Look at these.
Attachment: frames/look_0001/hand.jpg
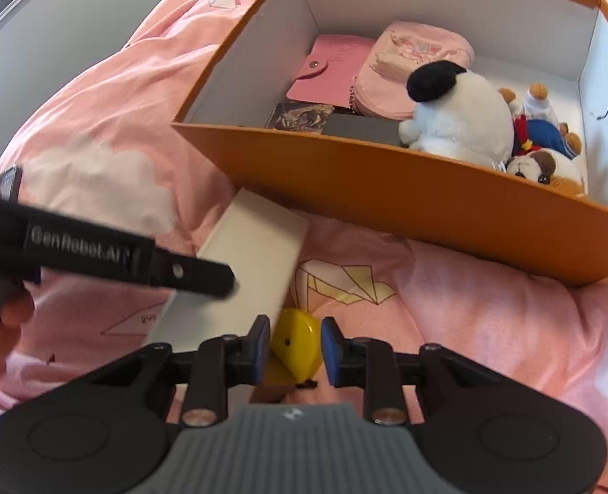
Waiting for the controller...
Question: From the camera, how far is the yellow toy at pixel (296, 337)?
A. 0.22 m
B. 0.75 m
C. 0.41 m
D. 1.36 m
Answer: A

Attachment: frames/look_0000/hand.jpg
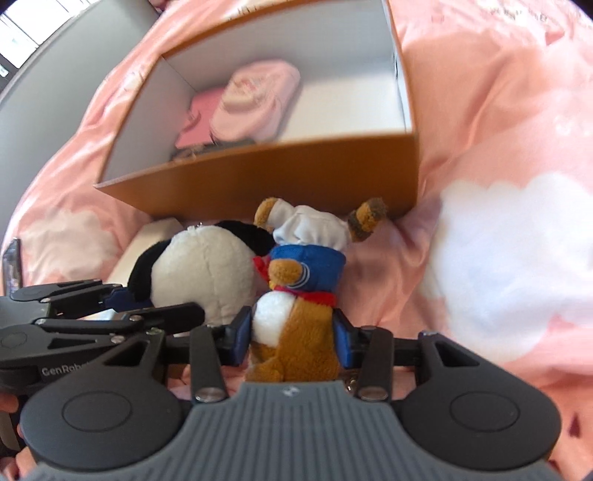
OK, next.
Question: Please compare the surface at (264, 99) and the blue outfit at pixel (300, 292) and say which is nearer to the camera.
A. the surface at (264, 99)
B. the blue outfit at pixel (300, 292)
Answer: B

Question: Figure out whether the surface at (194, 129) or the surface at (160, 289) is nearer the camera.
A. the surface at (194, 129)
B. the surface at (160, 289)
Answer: B

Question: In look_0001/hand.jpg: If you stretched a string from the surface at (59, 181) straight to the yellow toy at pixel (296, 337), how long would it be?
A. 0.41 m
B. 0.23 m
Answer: B

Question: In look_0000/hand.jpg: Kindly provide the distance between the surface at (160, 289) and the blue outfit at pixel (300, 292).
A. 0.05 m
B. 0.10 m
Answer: B

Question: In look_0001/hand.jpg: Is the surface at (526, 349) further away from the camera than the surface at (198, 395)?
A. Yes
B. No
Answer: A

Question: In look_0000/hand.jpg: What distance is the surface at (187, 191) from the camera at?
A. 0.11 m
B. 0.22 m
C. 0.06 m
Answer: B

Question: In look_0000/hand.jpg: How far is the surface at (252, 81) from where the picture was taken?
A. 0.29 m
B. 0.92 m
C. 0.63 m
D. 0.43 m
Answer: A

